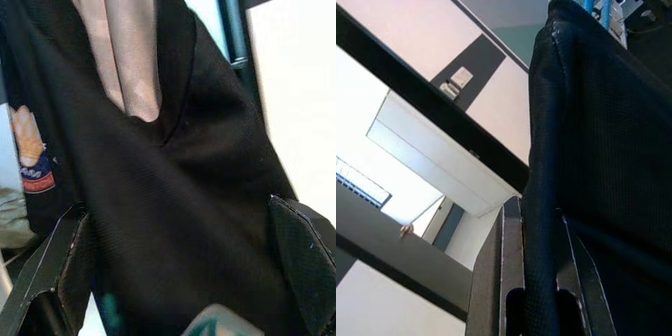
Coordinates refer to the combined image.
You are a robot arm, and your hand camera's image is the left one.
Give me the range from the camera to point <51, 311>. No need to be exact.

Looks like 0.07m.

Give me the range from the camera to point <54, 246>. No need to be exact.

Looks like 0.08m.

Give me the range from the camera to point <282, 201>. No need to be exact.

Looks like 0.10m.

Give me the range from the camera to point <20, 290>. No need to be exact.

Looks like 0.07m.

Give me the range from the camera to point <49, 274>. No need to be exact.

Looks like 0.07m.

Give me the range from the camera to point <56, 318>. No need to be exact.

Looks like 0.07m.

